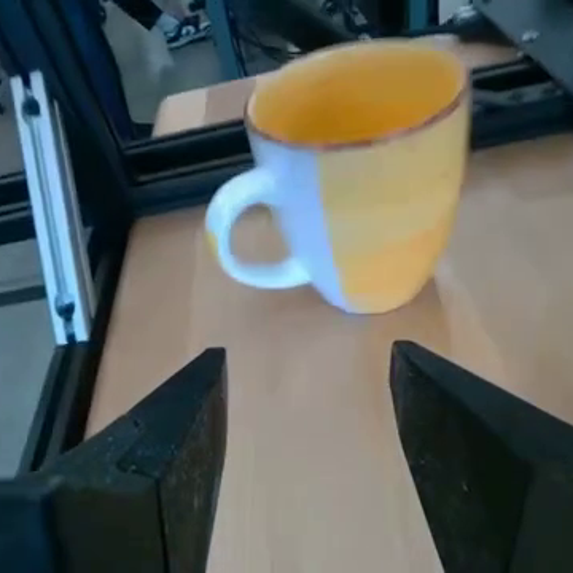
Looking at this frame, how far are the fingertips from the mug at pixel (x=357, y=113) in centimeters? 16.4 cm
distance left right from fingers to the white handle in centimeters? Left: 1.4 cm
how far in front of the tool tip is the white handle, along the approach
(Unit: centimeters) 11.1 cm
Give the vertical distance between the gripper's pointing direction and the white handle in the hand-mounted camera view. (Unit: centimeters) Up: 1.9 cm
